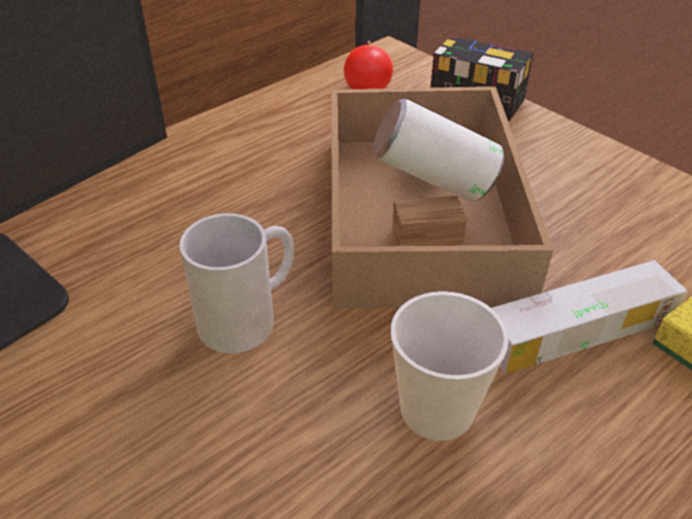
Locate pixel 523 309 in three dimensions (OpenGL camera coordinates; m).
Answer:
(0.159, -0.045, -0.634)

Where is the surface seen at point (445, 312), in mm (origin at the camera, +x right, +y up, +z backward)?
(81, -43, -576)

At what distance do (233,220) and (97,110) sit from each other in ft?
0.664

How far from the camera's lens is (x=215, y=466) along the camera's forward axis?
1.830ft

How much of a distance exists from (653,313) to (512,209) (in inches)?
7.01

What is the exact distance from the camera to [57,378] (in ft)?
2.038

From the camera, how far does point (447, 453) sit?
22.47 inches

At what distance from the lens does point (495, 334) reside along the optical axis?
0.550 metres

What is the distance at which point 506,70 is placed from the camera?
90.3 centimetres

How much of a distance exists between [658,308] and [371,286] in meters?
0.262

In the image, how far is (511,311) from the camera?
0.632 meters

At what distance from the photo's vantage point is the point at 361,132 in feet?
2.933

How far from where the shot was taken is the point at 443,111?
0.877 metres

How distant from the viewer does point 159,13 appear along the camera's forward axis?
0.946 m

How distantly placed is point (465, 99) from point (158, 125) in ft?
1.226

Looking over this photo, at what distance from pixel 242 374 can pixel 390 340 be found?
0.143 meters

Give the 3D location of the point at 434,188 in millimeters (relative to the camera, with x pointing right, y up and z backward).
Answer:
(104, 83, -830)

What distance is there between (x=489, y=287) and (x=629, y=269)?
0.131 metres
